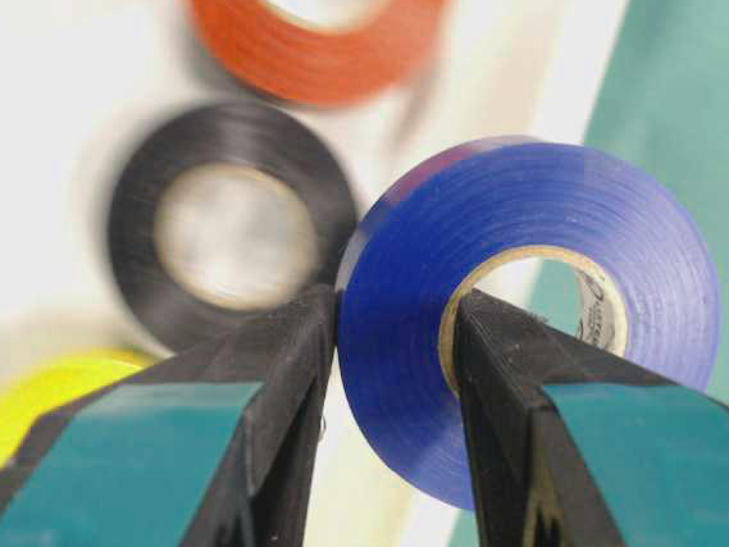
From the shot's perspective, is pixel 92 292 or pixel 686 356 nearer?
pixel 686 356

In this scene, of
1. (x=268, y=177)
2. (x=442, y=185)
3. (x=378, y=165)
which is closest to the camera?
(x=442, y=185)

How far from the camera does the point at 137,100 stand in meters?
0.227

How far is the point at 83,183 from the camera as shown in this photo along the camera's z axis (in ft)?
0.744

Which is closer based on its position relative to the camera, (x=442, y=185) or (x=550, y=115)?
(x=442, y=185)

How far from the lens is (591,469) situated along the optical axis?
0.238 feet

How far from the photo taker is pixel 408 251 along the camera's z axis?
0.137 meters

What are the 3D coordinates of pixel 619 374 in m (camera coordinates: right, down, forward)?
(0.029, 0.012, 0.093)

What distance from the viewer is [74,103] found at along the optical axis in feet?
0.739

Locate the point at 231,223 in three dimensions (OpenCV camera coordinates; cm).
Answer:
(-3.8, -1.4, 23.1)

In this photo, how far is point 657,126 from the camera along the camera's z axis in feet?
0.809

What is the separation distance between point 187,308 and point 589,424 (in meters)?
0.151

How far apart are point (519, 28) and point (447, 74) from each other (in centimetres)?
2.5

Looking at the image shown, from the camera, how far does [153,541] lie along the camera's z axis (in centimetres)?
6.8

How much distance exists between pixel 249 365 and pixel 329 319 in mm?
33

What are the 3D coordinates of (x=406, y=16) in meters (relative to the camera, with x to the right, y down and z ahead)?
(0.011, -0.068, 0.217)

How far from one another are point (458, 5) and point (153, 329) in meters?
0.125

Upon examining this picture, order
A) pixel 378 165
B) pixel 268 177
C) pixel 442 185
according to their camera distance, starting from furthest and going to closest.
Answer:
pixel 378 165 > pixel 268 177 > pixel 442 185

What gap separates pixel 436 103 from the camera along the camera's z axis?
0.775 feet

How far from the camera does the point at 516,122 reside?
23.8cm

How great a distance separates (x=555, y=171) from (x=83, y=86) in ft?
0.480

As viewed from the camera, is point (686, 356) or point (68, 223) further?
point (68, 223)
